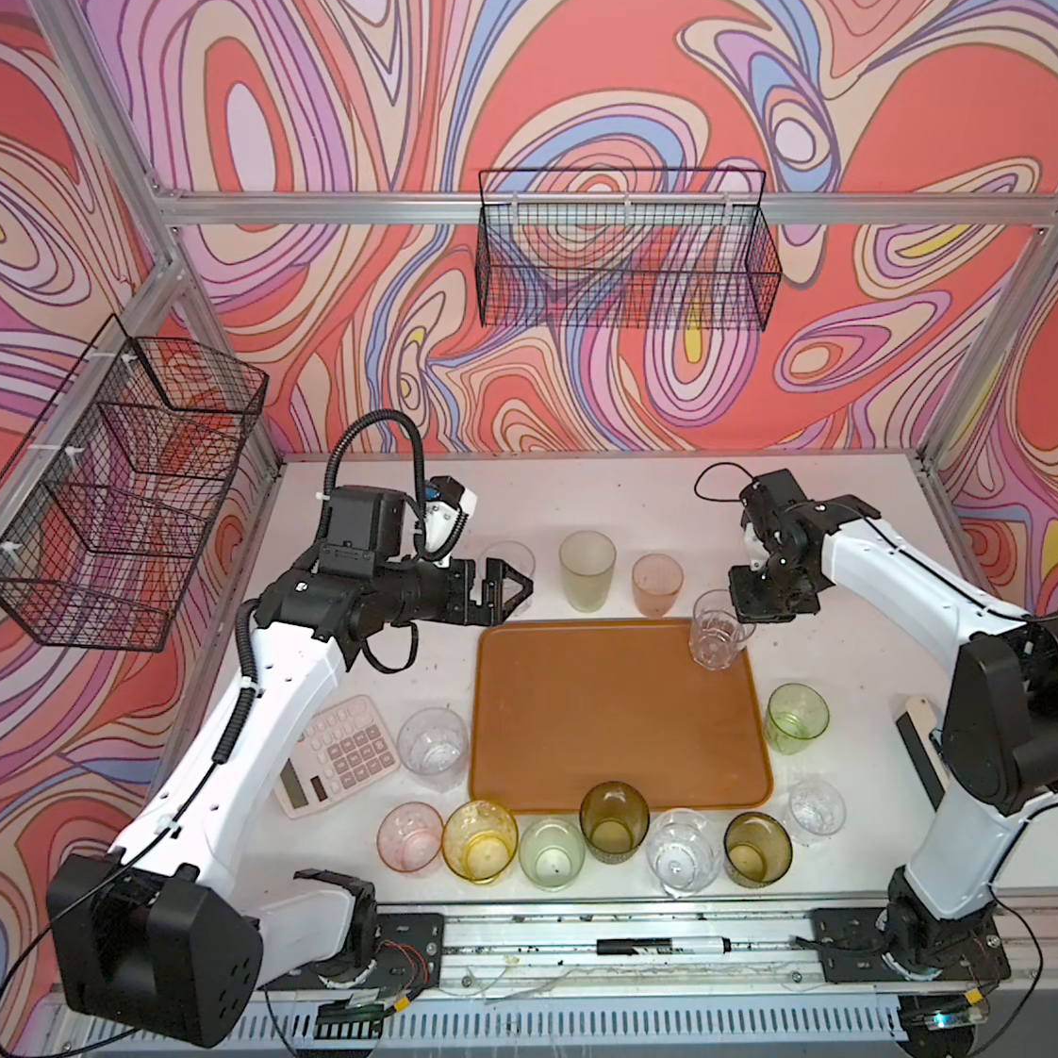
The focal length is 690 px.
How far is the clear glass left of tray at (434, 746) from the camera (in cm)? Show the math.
Actual size ≈ 9.7 cm
Edges: (408, 773), (461, 720)
Apparent size = √((461 − 408)² + (773 − 720)²) = 75 px
Depth = focal length × actual size / apparent size = 690 × 9.7 / 75 = 89.2 cm
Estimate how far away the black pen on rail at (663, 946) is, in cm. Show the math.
Actual size ≈ 14.9 cm
Edges: (594, 947), (732, 944)
Apparent size = √((732 − 594)² + (947 − 944)²) = 138 px
Depth = focal length × actual size / apparent size = 690 × 14.9 / 138 = 74.5 cm
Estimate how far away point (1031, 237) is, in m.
0.959
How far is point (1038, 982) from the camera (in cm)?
67.8
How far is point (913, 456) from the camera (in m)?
1.262
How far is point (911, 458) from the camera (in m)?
1.253
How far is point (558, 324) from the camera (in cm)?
107.7
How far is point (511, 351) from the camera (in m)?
1.110
